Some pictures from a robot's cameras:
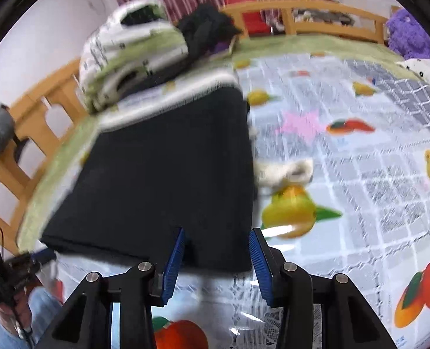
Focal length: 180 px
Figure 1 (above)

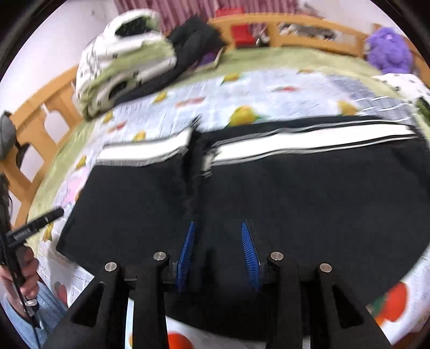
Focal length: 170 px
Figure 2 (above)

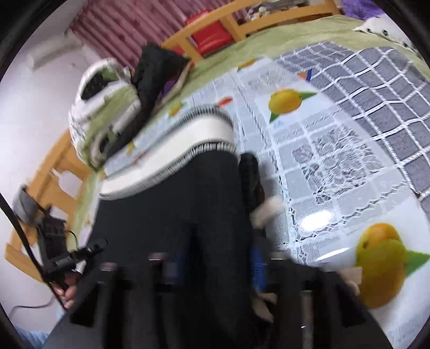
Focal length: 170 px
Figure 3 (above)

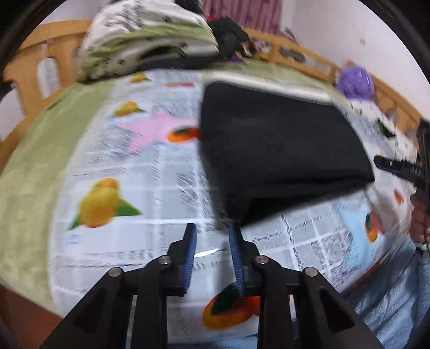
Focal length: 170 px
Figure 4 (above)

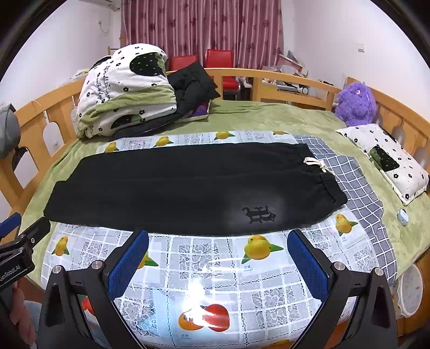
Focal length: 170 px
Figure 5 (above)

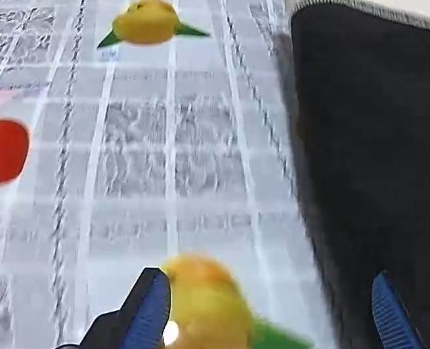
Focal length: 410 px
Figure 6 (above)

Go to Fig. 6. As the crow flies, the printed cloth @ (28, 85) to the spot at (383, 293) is 0.244 metres.
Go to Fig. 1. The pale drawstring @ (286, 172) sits 0.177 metres from the camera.
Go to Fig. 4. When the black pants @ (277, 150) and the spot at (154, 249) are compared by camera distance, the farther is the black pants @ (277, 150).
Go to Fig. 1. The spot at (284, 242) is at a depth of 0.142 metres.
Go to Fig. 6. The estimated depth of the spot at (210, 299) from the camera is 0.174 metres.
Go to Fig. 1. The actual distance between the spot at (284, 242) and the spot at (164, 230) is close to 0.104 metres.
